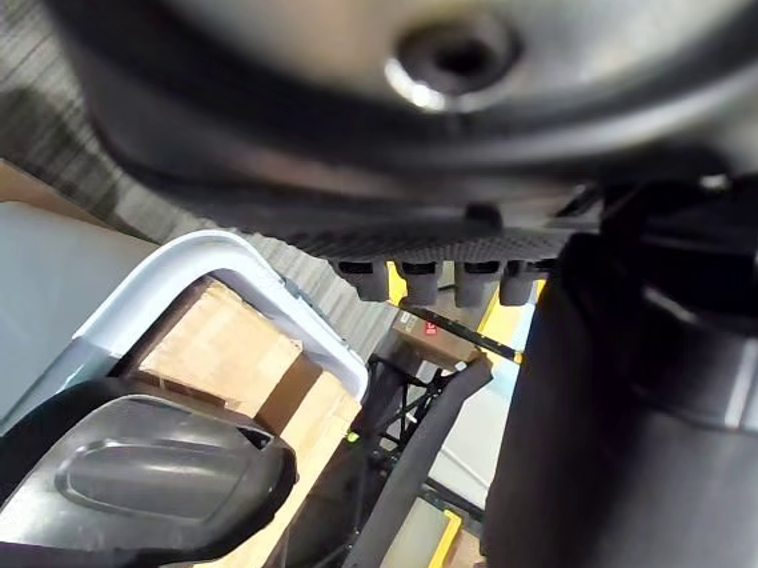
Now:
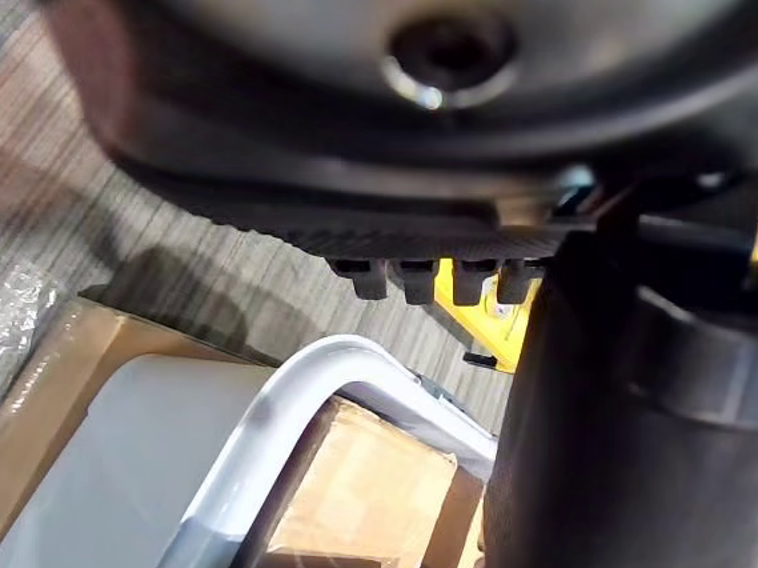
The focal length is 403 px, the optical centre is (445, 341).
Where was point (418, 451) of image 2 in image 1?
[270, 331]
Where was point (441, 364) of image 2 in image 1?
[325, 280]
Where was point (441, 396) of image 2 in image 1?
[300, 298]
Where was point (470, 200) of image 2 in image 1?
on the gripper
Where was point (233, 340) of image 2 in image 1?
[102, 206]
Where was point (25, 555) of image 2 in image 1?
out of view
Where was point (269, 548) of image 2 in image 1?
[141, 367]
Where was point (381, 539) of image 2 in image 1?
[229, 385]
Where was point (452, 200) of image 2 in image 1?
on the gripper
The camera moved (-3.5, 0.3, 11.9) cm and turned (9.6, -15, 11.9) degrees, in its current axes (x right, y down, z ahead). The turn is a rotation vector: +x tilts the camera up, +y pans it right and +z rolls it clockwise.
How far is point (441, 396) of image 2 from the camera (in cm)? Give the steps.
Same point in image 1: (300, 298)
Lens distortion: small
Corrected for the turn = (300, 298) rotated by (-9.6, 15, -11.9) degrees = (412, 385)
Disparity in x = 412 - 441 = -29 px
Pixels from centre = 412 - 445 = -33 px
Depth = (focal length · move right - pixels from centre · move ahead) / disparity = (403 · (-3.5) - (-33) · 11.9) / (-29) = (-1410.5 - (-392.7)) / (-29) = -1017.8 / (-29) = 35.1 cm
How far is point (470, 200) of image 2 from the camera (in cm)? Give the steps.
Same point in image 1: it moves with the camera, so can't triangulate
Depth ≈ 5.2 cm
